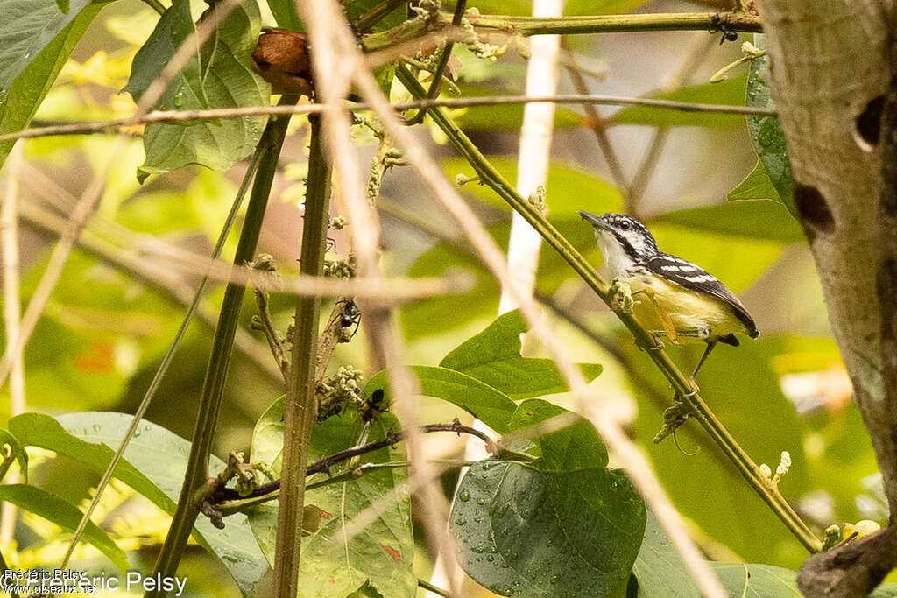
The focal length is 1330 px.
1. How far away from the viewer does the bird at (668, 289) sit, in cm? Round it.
Its depth is about 54 cm.
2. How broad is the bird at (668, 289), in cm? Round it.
That'd be about 3 cm.
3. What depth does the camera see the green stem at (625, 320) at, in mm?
Somewhere near 400 mm.
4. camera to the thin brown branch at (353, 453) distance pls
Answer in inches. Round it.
It's about 16 in away.
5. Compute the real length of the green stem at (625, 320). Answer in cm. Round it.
19 cm, roughly.
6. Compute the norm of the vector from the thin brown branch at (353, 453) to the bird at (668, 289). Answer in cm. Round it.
Somewhere around 19 cm.
